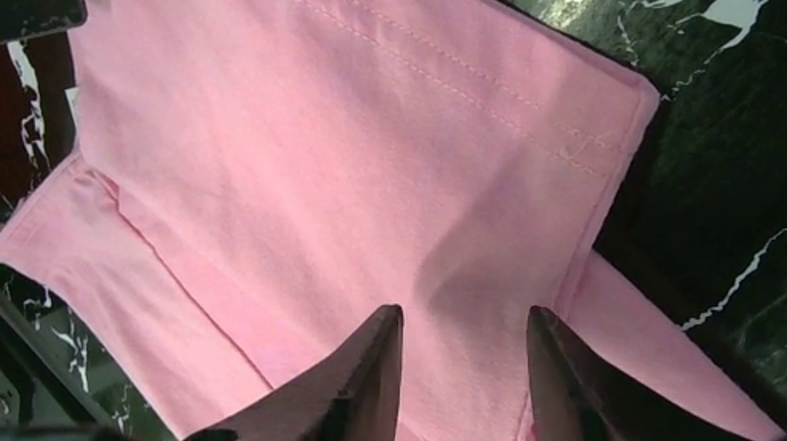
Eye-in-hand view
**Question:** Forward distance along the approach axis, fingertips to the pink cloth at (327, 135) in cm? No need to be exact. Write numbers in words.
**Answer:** Four centimetres

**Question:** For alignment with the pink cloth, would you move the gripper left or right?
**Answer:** Left

